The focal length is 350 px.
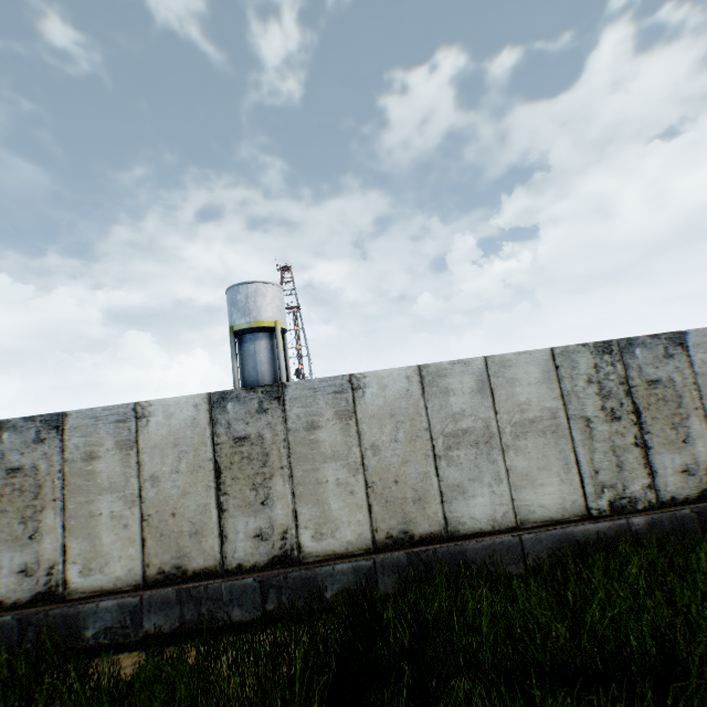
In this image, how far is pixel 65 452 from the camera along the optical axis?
5.88 m

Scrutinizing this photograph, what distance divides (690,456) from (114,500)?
9799 millimetres

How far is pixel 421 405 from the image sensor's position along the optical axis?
6.15 m

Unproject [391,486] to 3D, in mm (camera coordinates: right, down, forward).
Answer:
(639, 2233, 5930)

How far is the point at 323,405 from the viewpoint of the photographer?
240 inches

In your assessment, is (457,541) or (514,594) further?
(457,541)

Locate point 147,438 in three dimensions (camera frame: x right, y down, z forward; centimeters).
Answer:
(-347, 142, 595)

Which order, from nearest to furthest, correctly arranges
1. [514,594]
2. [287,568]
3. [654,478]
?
[514,594] < [287,568] < [654,478]

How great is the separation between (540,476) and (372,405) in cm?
309

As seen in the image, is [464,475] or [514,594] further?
[464,475]

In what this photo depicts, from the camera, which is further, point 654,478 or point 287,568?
point 654,478

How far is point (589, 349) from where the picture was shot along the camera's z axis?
251 inches

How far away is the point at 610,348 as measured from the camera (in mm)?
6398

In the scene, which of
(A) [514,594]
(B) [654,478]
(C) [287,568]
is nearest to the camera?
(A) [514,594]

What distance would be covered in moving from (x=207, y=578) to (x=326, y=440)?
2851 millimetres

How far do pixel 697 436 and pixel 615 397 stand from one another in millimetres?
1547

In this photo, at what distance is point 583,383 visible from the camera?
6285 millimetres

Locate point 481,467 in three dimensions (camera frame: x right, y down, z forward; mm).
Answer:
(2171, 1946, 6016)

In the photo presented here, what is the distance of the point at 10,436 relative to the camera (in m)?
5.89

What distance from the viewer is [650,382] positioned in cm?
632

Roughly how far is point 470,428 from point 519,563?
2.28m

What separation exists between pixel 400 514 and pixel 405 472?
68 centimetres

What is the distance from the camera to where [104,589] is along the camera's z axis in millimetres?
5578
